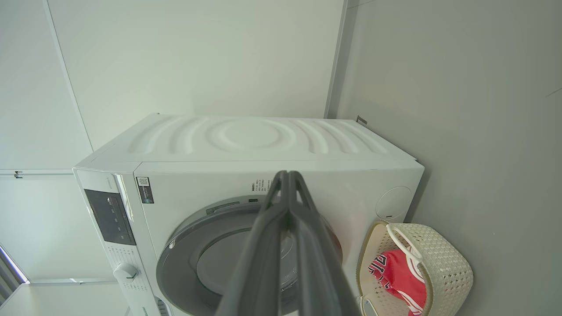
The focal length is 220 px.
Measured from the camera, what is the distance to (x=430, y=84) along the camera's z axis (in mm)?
492

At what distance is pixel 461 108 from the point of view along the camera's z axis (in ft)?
1.36

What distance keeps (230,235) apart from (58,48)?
93.0 cm

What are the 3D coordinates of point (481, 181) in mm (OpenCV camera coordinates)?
(357, 7, 374)

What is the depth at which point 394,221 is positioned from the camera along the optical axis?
527mm

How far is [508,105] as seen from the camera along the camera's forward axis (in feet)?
1.09

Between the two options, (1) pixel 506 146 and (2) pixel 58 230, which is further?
(2) pixel 58 230

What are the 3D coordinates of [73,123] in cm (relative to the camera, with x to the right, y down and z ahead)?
(-82.9, -21.3, 84.2)

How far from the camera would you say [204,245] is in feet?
1.58

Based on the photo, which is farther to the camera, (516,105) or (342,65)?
(342,65)

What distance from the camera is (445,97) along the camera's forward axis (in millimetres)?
452

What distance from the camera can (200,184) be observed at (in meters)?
0.43

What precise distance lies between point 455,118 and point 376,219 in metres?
0.27

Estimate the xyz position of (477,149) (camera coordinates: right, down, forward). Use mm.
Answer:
(357, -50, 383)

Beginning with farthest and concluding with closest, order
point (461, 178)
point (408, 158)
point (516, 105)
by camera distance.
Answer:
1. point (408, 158)
2. point (461, 178)
3. point (516, 105)

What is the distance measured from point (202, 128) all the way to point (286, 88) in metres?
0.42

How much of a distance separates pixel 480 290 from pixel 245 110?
2.956 feet

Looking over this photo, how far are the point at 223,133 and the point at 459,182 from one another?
58.0cm

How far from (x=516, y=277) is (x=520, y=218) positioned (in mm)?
92

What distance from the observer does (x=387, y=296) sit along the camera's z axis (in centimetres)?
51.6

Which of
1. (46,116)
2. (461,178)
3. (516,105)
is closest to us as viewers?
(516,105)

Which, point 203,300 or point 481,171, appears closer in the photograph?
point 481,171

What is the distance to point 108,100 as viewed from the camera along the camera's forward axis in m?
0.83
